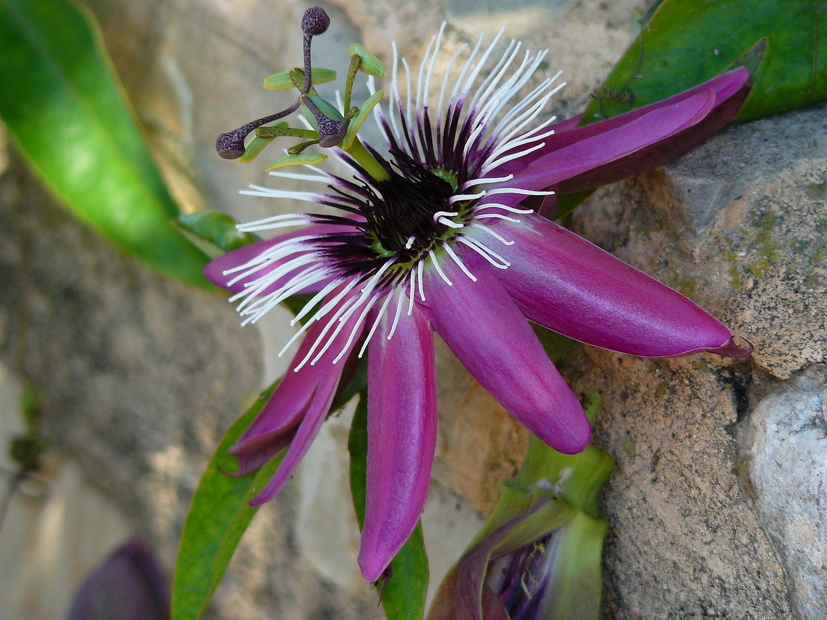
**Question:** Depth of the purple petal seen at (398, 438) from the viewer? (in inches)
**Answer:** around 6.3 in

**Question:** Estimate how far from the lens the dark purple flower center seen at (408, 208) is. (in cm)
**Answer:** around 17.3 cm

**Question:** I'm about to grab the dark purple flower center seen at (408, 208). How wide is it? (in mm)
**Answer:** around 14 mm

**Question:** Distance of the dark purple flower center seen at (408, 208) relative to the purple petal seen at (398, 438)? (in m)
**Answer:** around 0.036 m

